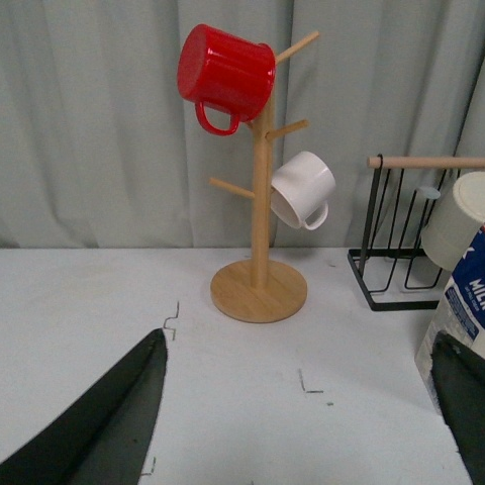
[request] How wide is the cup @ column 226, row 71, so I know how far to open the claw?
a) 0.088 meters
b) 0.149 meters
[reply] a
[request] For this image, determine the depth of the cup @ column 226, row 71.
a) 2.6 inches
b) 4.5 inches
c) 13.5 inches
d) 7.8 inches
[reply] c
